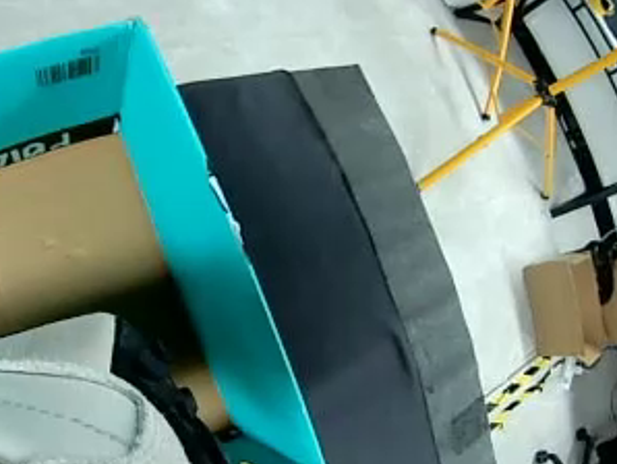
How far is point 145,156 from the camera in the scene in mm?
297

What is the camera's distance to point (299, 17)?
5.115ft

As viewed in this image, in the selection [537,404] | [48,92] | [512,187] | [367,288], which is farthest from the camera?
[512,187]

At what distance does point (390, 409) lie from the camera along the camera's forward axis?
0.41m

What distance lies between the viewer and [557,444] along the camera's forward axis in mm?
1680

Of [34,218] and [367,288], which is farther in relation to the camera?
[367,288]

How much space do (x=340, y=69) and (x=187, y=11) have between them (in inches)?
44.61

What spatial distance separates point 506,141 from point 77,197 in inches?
79.30

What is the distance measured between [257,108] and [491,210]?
154.6cm

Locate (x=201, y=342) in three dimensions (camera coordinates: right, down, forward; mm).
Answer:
(-82, 86, 322)

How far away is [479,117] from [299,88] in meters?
1.68

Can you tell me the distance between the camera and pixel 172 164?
0.25 meters

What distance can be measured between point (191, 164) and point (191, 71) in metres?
1.21

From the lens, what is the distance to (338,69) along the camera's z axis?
1.623ft

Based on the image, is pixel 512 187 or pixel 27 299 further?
pixel 512 187

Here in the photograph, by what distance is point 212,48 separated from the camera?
135.5cm

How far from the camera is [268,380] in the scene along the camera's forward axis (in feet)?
0.76

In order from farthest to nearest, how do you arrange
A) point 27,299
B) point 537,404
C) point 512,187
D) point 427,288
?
point 512,187 → point 537,404 → point 427,288 → point 27,299

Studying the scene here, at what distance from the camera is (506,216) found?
5.819 feet

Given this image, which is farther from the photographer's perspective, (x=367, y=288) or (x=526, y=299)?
(x=526, y=299)

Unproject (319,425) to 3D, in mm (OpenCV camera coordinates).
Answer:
(16, 174, 370)

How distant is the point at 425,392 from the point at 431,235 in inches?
6.82

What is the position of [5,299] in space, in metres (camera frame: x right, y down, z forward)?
(-0.231, 0.045, 0.273)
